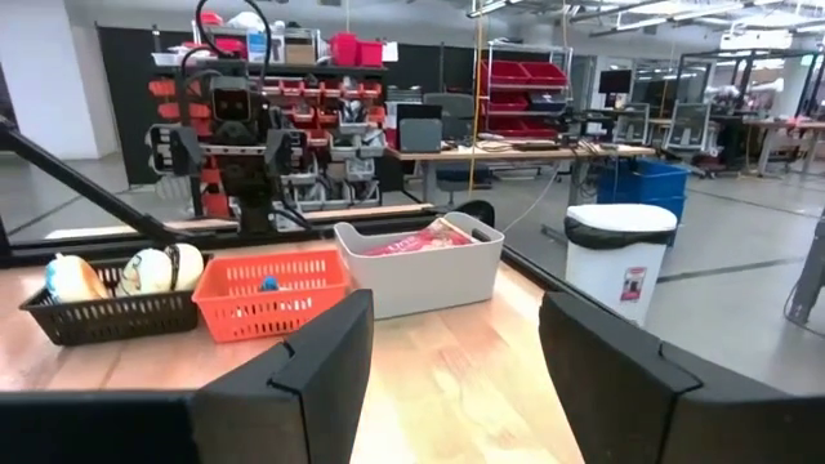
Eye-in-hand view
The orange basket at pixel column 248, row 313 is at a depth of 413 millimeters.
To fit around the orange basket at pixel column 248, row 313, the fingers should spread 142 millimeters.
